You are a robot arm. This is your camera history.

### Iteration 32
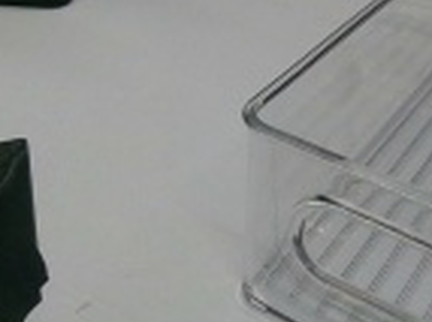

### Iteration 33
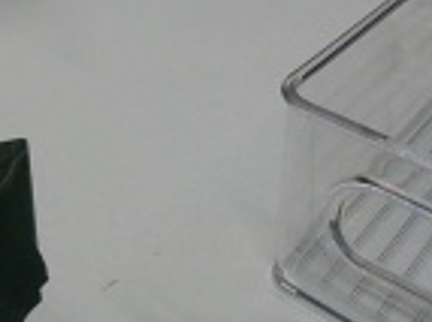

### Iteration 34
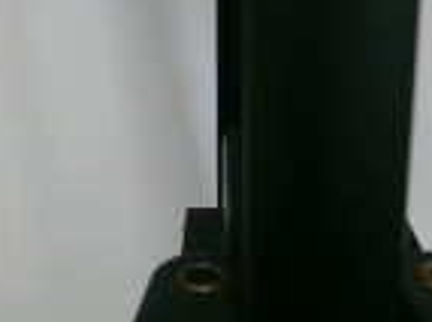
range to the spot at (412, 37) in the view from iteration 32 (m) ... 0.284
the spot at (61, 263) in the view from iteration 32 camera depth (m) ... 0.233
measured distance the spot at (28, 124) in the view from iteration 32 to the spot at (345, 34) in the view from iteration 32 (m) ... 0.154
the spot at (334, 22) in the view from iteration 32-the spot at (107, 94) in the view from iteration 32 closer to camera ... spot at (107, 94) in the view from iteration 32
